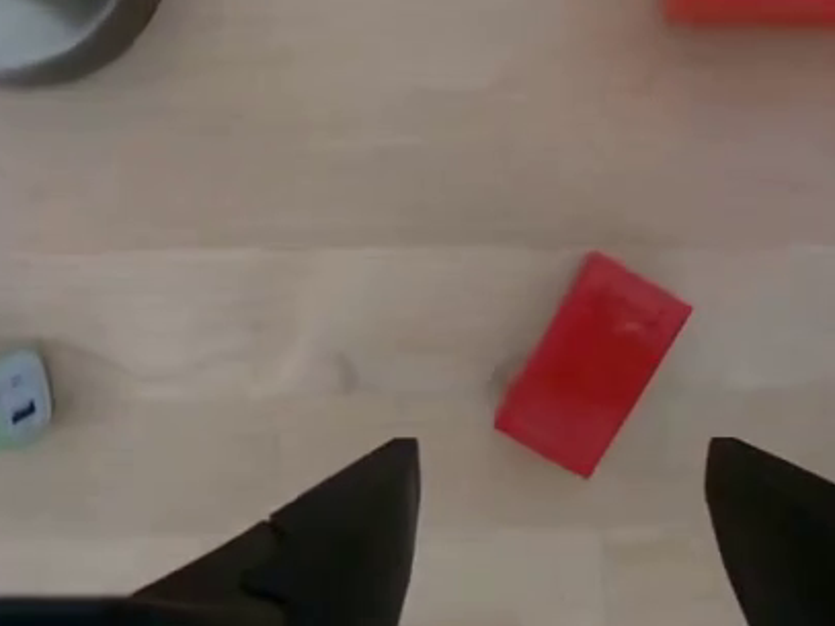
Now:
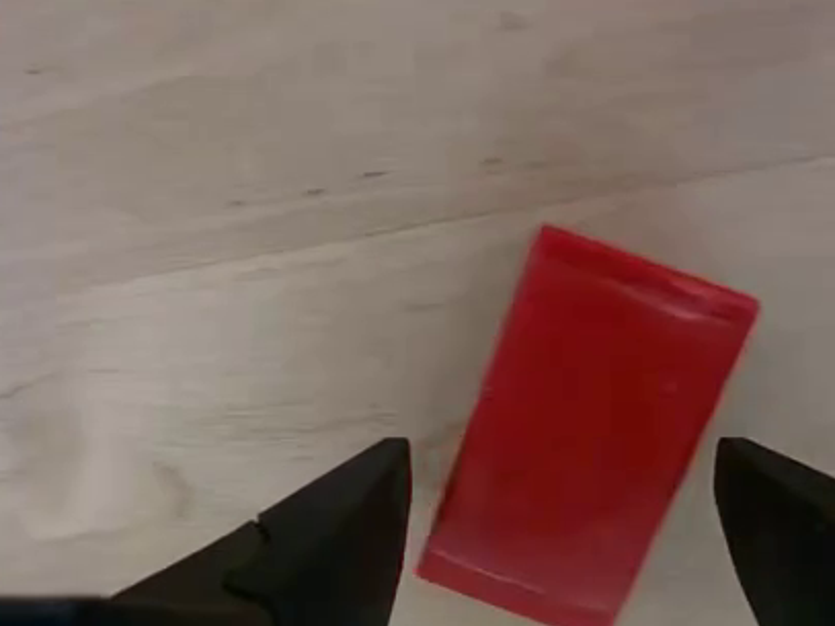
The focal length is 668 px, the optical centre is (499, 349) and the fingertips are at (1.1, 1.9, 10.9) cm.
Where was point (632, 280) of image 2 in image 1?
[635, 280]
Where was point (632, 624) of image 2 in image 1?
[603, 473]
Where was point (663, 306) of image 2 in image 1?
[646, 303]
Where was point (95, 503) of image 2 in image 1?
[293, 376]
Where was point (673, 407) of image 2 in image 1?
[642, 355]
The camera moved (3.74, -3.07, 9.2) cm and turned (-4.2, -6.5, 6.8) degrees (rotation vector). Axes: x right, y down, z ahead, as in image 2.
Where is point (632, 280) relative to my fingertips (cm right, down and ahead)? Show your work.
Match in image 1: (635, 280)
Lens distortion: small
Corrected for the turn = (635, 280) rotated by (4.2, 6.5, -6.8) degrees = (705, 206)
Shift in y = 206 − 280 = -74 px
Pixels from centre = 206 − 349 = -143 px
Depth = (focal length × move down − pixels from centre × move ahead) ÷ shift = (668 × (-3.07) − (-143) × 9.2) ÷ (-74) = (-2050.76 − (-1315.6)) ÷ (-74) = -735.16 ÷ (-74) = 9.9 cm
Right of the camera = (x − centre x) × depth ÷ focal length = (632 − 499) × 9.9 ÷ 668 = 2.0 cm
Down from the camera = (y − centre y) × depth ÷ focal length = (280 − 349) × 9.9 ÷ 668 = -1.0 cm
Offset = (right, down, depth) − fingertips = (2.0, -1.0, 9.9) − (1.1, 1.9, 10.9) = (0.9, -2.9, -1.0) cm
If I closed now, would that point be between the fingertips? no
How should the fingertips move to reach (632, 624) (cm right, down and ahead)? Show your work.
Match in image 1: (603, 473)
Lens distortion: small
Corrected for the turn = (603, 473) rotated by (4.2, 6.5, -6.8) degrees = (692, 408)
Shift in y = 408 − 624 = -216 px
Pixels from centre = 408 − 349 = 59 px
Depth = (focal length × move down − pixels from centre × move ahead) ÷ shift = (668 × (-3.07) − 59 × 9.2) ÷ (-216) = (-2050.76 − 542.8) ÷ (-216) = -2593.56 ÷ (-216) = 12.0 cm
Right of the camera = (x − centre x) × depth ÷ focal length = (632 − 499) × 12.0 ÷ 668 = 2.4 cm
Down from the camera = (y − centre y) × depth ÷ focal length = (624 − 349) × 12.0 ÷ 668 = 4.9 cm
Offset = (right, down, depth) − fingertips = (2.4, 4.9, 12.0) − (1.1, 1.9, 10.9) = (1.3, 3.0, 1.1) cm
If I closed now, would that point be between the fingertips? no
